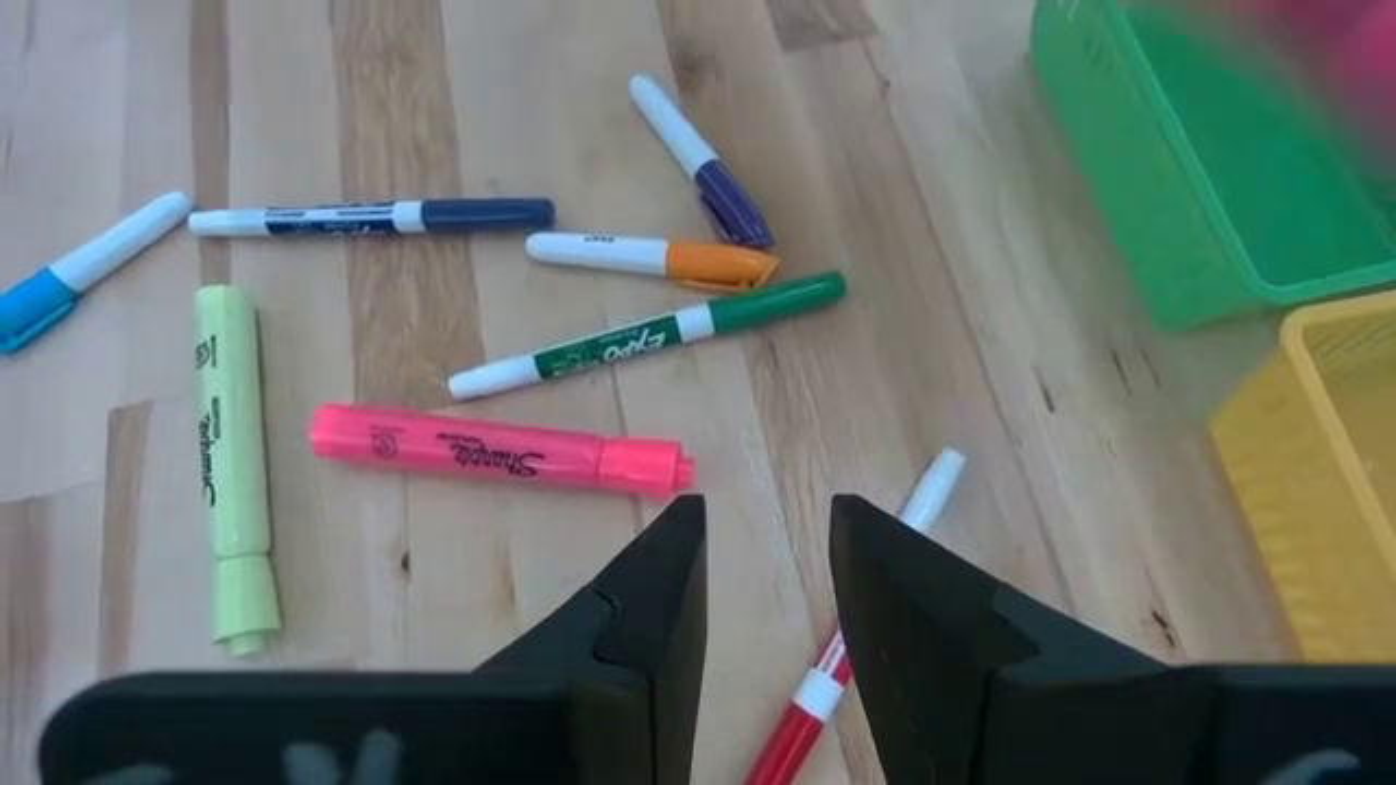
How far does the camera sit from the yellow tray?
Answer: around 174 mm
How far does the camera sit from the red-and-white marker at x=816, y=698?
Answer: around 198 mm
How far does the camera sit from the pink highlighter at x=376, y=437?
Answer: around 222 mm
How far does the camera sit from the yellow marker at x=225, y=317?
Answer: around 237 mm
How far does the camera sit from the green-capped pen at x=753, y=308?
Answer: around 236 mm
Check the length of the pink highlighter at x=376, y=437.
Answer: around 122 mm
